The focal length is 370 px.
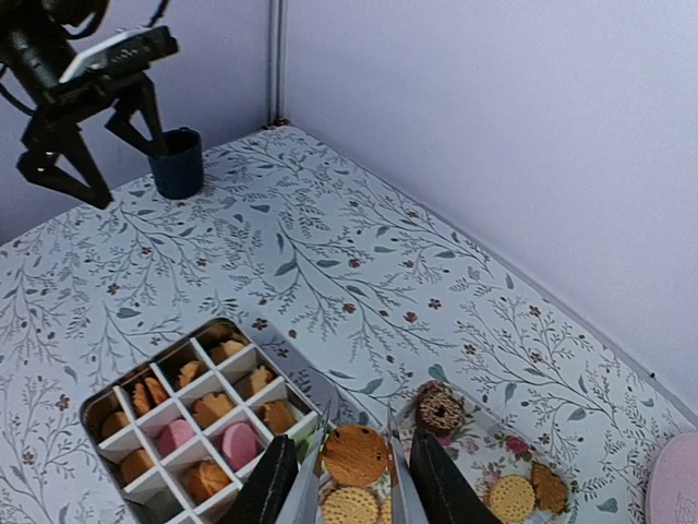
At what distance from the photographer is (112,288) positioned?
1.352ft

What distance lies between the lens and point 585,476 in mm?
300

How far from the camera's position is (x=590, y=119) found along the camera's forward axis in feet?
1.163

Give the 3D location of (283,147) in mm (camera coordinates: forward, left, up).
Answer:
(681, 128, 214)

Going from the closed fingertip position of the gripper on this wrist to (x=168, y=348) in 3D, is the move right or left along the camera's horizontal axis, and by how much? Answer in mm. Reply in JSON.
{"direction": "left", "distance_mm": 170}

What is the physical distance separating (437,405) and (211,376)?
216mm

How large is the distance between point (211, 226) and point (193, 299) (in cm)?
13.3

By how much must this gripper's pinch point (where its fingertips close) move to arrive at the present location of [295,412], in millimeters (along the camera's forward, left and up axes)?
(236, 53, -91)

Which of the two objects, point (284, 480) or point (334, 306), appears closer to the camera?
point (284, 480)

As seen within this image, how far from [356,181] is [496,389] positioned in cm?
40.2

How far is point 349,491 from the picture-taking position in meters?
0.278

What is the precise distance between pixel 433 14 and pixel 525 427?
534mm

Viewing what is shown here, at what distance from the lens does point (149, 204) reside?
0.534 meters

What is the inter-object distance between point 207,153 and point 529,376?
64.2 centimetres

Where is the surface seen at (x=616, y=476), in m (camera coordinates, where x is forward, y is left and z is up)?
(0.296, -0.302, -0.245)

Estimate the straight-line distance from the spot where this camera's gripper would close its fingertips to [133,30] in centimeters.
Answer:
28.5

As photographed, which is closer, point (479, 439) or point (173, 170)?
point (479, 439)

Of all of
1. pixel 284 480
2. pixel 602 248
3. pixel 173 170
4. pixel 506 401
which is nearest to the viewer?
pixel 284 480

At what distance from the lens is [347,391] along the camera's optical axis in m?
0.362

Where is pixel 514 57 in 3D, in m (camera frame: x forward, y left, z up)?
(0.387, -0.206, 0.254)

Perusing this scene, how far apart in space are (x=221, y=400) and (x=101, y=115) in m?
0.528

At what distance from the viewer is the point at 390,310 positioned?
1.443 ft

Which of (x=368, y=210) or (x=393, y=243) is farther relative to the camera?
(x=368, y=210)

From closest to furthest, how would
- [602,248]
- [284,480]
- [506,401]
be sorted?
[284,480] → [506,401] → [602,248]

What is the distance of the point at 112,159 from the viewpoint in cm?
57.6

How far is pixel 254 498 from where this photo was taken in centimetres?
6.2

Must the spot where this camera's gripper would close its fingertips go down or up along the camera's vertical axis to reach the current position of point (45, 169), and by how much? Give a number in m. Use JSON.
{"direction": "up", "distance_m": 0.122}
